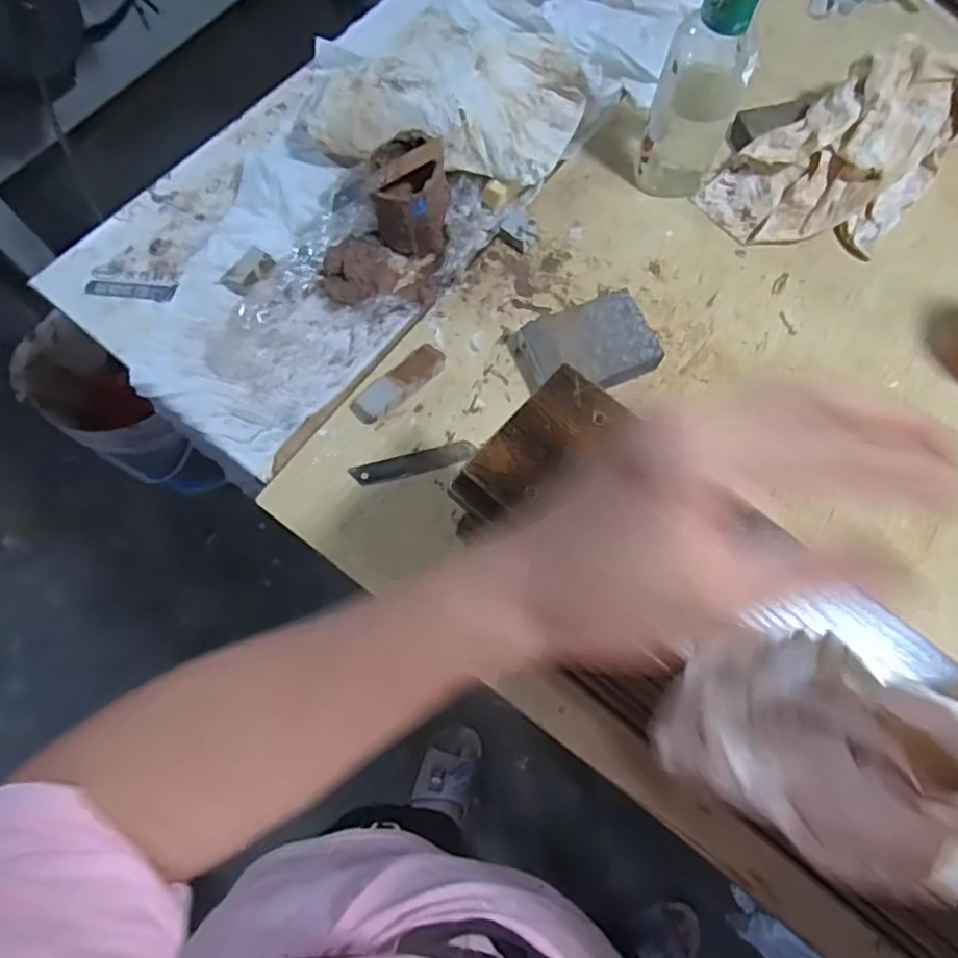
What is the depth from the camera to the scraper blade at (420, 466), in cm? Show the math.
Opposite edges: (352, 478), (475, 447)
Actual size across the view ≈ 9.9 cm
Size in pixels = √((475 − 352)² + (478 − 447)²) = 127 px
Focal length ≈ 640 px
Distance = focal length × actual size ÷ size in pixels = 640 × 9.9 ÷ 127 = 49.9 cm
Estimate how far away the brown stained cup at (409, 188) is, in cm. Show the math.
Opposite edges: (412, 131), (407, 256)
Actual size across the view ≈ 10.6 cm
Size in pixels = √((412 − 407)² + (256 − 131)²) = 125 px
Distance = focal length × actual size ÷ size in pixels = 640 × 10.6 ÷ 125 = 54.3 cm
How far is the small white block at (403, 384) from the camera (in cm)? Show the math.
Opposite edges: (356, 417), (440, 350)
Actual size across the view ≈ 8.6 cm
Size in pixels = √((440 − 356)² + (417 − 350)²) = 107 px
Distance = focal length × actual size ÷ size in pixels = 640 × 8.6 ÷ 107 = 51.4 cm
